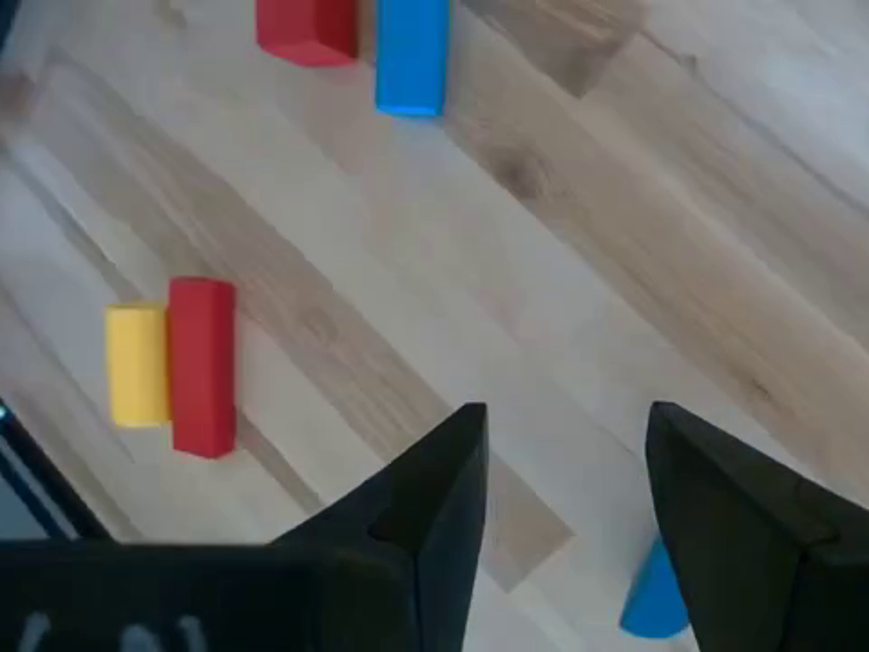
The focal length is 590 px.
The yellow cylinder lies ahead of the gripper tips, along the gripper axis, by 17.6 centimeters.
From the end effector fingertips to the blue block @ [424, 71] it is 17.5 centimeters.
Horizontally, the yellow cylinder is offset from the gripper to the left.
